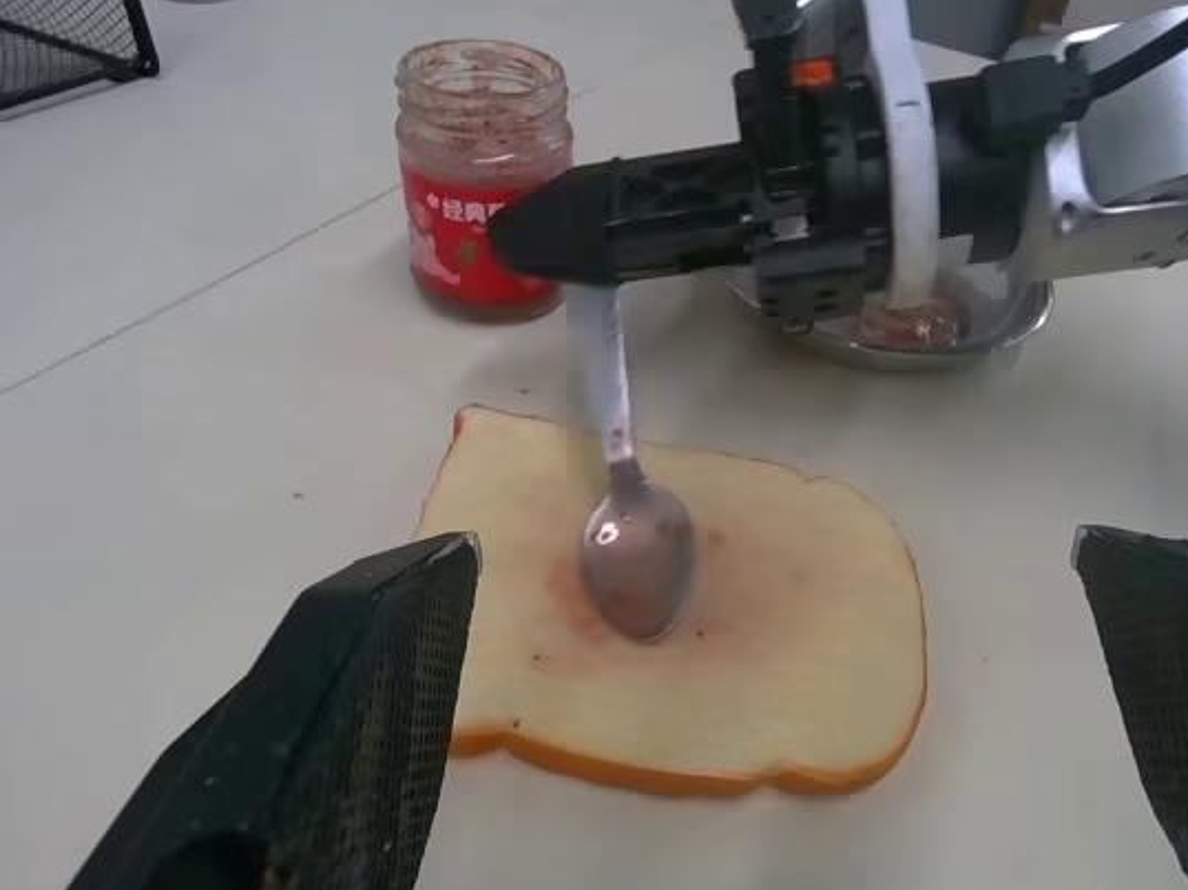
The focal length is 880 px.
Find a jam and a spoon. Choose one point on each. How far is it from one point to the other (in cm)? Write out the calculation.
Jam: at (481, 178), depth ≈ 27.1 cm
Spoon: at (624, 510), depth ≈ 21.4 cm
Gap across the image ≈ 11.4 cm
Depth gap = 27.1 − 21.4 = 5.7 cm
Distance = √(gap across the image² + depth gap²) = √(11.4² + 5.7²) = 12.7 cm
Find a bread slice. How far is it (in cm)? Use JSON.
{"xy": [731, 621], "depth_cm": 21.3}
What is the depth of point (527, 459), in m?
0.244
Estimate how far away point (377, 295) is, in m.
0.307
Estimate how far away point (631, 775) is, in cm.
18.5
